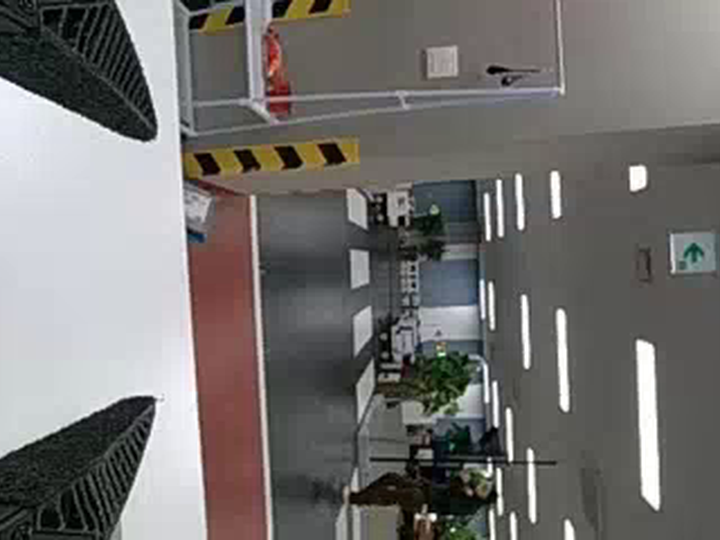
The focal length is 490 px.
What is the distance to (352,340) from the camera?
641.9cm

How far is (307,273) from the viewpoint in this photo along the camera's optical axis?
4.364 m

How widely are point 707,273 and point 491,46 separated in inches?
79.41

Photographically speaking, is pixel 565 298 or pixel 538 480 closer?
pixel 565 298

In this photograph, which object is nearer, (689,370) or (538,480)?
(689,370)

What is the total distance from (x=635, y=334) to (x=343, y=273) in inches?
128.00

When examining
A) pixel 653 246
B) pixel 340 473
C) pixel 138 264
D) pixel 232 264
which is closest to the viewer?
pixel 138 264

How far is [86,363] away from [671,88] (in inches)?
85.69

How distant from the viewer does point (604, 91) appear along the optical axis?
6.223 ft

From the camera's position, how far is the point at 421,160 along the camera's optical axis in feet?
7.145

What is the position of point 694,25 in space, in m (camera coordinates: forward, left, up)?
(1.848, -1.265, 0.926)

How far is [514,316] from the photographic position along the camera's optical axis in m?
8.616

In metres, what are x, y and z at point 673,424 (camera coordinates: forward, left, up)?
(3.408, -2.183, -1.075)

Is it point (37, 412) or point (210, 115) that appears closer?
point (37, 412)

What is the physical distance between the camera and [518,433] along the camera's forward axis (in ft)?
28.264

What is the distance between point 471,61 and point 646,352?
9.469 ft

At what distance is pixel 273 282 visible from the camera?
11.232ft

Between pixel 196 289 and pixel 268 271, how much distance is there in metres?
1.061

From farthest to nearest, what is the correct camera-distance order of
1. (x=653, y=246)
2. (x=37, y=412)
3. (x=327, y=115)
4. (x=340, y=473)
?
(x=340, y=473), (x=653, y=246), (x=327, y=115), (x=37, y=412)

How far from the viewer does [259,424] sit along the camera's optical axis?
3.041m

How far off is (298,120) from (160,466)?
1719 millimetres

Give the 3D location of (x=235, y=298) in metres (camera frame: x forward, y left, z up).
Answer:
(2.764, 0.713, -0.160)

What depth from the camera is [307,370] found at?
4.193 m
